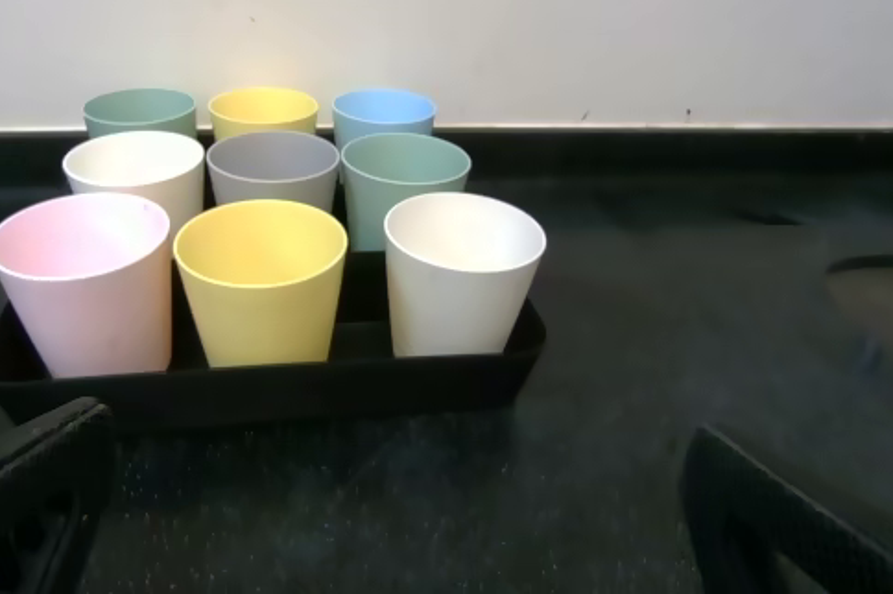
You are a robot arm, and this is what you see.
Is the yellow cup at pixel (259, 246) more than 4 centimeters wide, edge to edge?
yes
From where this photo was taken, how far away is the black rectangular tray? (in centimetres)
Roughly 27.6 centimeters.
